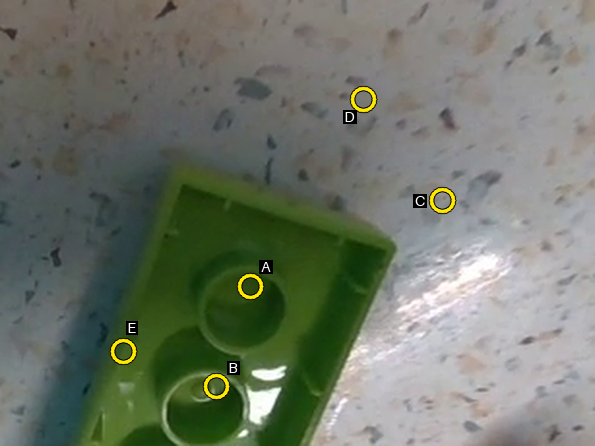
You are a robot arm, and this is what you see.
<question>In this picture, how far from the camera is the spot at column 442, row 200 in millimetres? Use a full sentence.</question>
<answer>Relative to the camera, the spot at column 442, row 200 sits at a depth of 118 millimetres.</answer>
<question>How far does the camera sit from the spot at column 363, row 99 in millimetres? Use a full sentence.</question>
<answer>The distance between the lens and the spot at column 363, row 99 is 110 millimetres.</answer>
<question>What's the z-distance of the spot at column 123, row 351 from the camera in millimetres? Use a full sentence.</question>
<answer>The distance between the lens and the spot at column 123, row 351 is 103 millimetres.</answer>
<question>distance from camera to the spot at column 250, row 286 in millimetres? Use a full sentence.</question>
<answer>Relative to the camera, the spot at column 250, row 286 sits at a depth of 105 millimetres.</answer>
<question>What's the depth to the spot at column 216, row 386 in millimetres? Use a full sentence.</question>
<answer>The distance from the camera to the spot at column 216, row 386 is 109 millimetres.</answer>
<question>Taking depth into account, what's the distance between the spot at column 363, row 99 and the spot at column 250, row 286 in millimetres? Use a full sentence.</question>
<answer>The 3D distance between the spot at column 363, row 99 and the spot at column 250, row 286 comes to 31 millimetres.</answer>
